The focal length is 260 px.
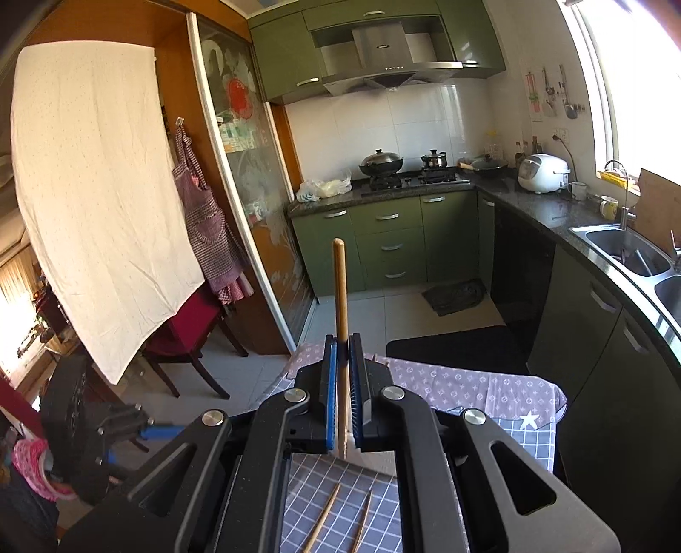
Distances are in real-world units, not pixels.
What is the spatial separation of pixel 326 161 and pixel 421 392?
1972 mm

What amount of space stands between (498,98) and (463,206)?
1.048m

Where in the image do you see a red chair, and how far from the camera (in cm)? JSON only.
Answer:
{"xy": [187, 336], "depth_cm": 121.5}

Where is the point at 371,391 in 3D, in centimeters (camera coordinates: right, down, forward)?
(1.1, 3.8, 8.3)

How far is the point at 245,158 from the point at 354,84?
3.167 ft

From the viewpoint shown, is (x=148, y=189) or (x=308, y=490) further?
(x=148, y=189)

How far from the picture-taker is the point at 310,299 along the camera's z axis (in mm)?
2023

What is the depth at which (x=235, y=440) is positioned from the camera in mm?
65

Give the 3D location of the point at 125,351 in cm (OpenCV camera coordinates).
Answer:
(-83.4, 27.6, 74.7)

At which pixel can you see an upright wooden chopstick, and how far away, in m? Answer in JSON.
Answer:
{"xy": [341, 294], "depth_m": 0.122}

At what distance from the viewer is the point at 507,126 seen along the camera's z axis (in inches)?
56.13

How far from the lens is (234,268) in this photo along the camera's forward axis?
129.6cm

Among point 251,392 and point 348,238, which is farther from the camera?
point 348,238

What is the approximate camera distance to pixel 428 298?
1829 millimetres

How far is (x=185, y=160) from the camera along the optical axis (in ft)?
3.408

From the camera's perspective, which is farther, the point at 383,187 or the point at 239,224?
the point at 383,187

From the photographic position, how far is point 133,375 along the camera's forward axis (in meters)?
1.733

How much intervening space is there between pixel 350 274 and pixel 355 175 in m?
0.823

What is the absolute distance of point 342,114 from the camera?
5.877 ft
